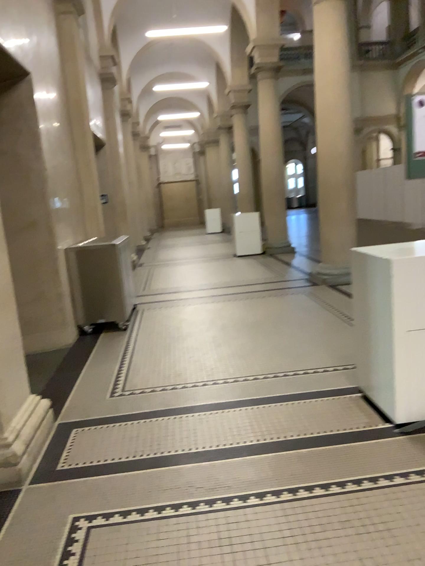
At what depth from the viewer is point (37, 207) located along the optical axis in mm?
4742

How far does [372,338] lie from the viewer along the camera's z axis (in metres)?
2.95

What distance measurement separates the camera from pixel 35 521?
2.19m

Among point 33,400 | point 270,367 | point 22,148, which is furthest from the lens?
point 22,148

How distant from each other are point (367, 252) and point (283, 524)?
1.63m

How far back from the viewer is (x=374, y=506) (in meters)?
2.07

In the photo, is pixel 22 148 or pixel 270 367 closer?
pixel 270 367

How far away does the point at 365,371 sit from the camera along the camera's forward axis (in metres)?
3.21

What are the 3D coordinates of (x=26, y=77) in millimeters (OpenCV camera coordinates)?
(-1817, -1986, 4605)

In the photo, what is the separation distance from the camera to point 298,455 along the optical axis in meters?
2.47

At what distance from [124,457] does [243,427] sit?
2.42ft

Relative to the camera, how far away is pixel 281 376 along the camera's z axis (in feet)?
12.0

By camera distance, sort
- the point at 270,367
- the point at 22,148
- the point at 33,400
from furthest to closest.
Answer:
the point at 22,148 > the point at 270,367 > the point at 33,400

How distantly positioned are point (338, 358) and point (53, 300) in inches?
116

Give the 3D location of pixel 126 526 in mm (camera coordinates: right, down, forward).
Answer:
(-388, 1091, 2107)

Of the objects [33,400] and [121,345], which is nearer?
[33,400]

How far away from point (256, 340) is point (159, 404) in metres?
1.47

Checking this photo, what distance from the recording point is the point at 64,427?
3092mm

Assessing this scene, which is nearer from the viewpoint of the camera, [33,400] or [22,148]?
[33,400]

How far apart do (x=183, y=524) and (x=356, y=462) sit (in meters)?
0.92

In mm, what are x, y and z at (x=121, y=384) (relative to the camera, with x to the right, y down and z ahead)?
(-723, 817, 3736)

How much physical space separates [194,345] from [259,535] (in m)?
2.63

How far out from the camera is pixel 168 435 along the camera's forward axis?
9.43 ft
